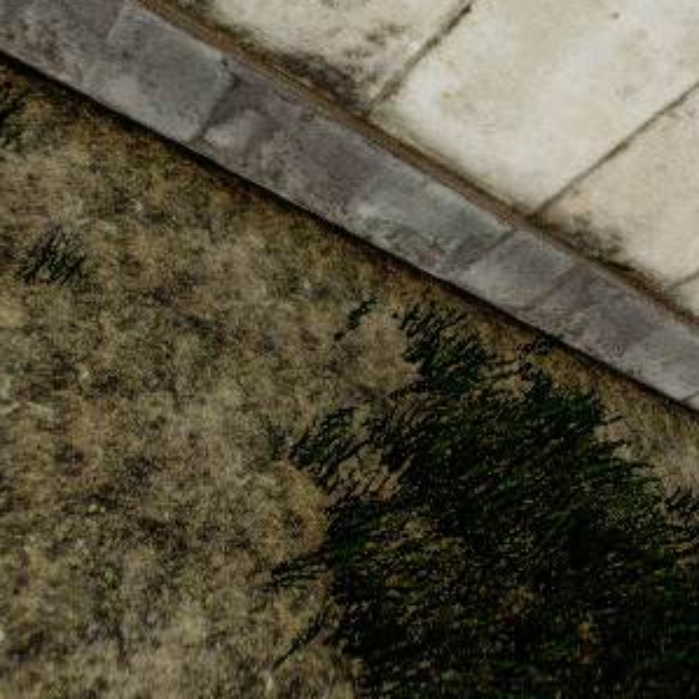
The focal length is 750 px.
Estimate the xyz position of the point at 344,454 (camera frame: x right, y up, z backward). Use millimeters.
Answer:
(-12, -501, -3837)

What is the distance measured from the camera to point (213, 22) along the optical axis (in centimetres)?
338

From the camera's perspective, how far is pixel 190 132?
152 inches

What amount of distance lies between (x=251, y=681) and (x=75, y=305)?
1.68 m

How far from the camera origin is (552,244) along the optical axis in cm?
448

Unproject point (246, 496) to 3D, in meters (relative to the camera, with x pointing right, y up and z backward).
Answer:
(-0.44, -0.62, -3.40)

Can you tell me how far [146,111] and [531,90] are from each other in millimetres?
1969

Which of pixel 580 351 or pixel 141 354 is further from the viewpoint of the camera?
pixel 580 351

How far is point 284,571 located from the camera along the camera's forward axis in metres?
3.22

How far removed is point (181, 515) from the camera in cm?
319

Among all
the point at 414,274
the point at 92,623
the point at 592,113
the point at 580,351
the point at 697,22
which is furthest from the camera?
the point at 580,351

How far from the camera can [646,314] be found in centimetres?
499

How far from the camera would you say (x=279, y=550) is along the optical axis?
11.1 feet

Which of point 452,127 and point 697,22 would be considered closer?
point 697,22

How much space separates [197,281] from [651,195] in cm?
259

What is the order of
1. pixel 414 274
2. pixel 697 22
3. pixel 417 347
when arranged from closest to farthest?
pixel 697 22 < pixel 417 347 < pixel 414 274

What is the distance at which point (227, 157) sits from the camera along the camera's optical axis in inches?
157

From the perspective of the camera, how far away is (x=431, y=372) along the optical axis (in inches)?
172

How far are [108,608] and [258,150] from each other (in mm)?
2278

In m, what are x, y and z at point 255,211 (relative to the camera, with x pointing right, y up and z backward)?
(-0.53, 0.81, -4.28)

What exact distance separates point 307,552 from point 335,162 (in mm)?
1976

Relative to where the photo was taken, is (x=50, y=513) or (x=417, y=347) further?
(x=417, y=347)

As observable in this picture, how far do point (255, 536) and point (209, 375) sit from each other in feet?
2.48
